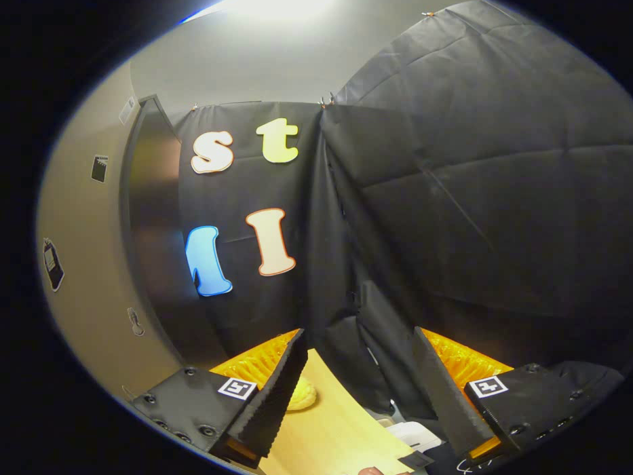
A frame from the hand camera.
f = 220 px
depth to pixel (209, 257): 29.5 in.
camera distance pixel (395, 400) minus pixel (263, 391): 28.4 in.
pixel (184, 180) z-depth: 28.9 in.
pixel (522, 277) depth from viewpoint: 9.9 in.
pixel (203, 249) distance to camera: 29.2 in.
